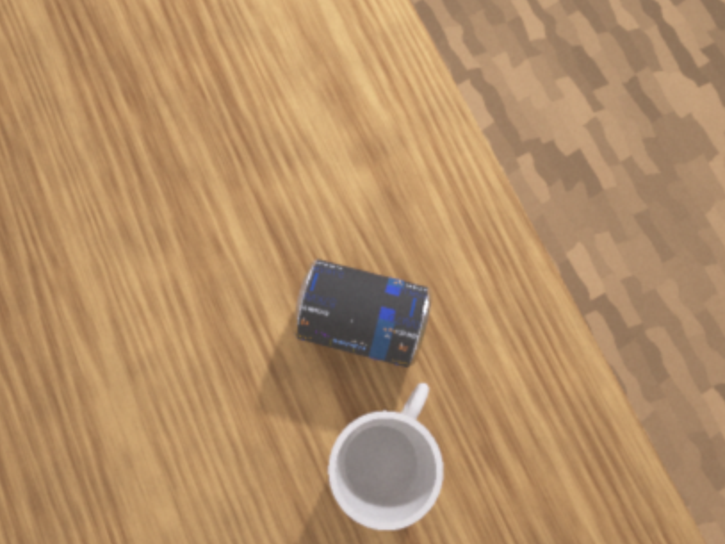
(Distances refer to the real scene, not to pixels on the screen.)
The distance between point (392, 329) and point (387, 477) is 14.1 centimetres.
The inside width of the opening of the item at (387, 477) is 7.9 centimetres.
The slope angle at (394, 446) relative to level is 0°.
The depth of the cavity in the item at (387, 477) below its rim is 7.5 centimetres.
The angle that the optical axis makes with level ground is 75°.
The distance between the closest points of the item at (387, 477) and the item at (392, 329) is 1.7 centimetres.
